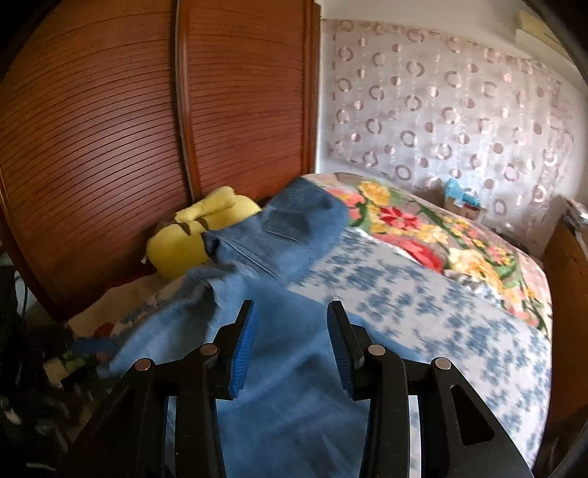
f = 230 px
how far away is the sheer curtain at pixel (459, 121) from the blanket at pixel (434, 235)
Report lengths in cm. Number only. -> 114.2
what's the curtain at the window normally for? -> It covers the window to soften daylight and give some privacy.
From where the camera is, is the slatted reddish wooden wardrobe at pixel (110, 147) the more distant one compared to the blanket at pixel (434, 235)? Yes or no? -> No.
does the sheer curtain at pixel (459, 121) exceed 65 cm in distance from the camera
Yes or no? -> Yes.
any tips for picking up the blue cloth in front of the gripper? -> Pinch a raised fold or an edge and lift slowly so the bedding underneath doesn't get dragged along.
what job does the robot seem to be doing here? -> Handling blue fabric on a bed
